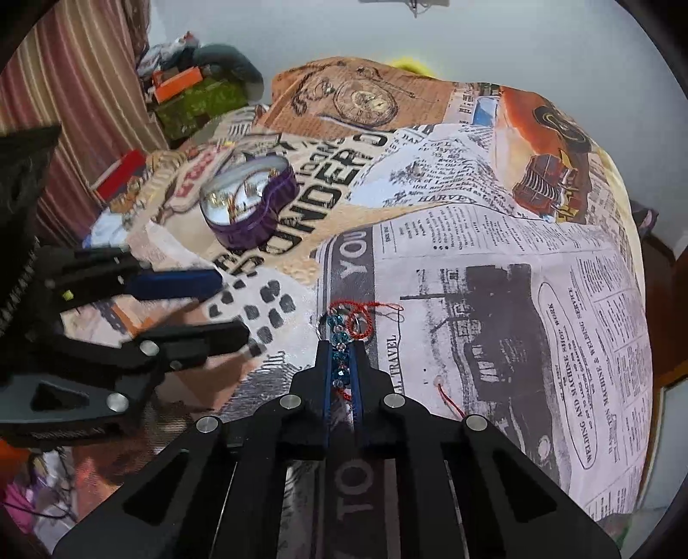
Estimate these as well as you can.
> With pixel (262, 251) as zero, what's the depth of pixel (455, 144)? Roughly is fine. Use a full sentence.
From the camera, pixel (455, 144) is more distant than pixel (262, 251) by 4 cm.
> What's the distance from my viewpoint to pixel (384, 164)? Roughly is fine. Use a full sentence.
The estimated depth of pixel (384, 164) from the camera is 26 cm.
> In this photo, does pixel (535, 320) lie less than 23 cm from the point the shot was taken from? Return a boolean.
true
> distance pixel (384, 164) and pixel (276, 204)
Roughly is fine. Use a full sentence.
Pixel (384, 164) and pixel (276, 204) sit about 12 cm from each other.
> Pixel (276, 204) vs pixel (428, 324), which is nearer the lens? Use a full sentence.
Pixel (276, 204) and pixel (428, 324) differ in depth, and the closer of them is pixel (428, 324).
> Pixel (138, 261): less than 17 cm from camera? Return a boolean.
true
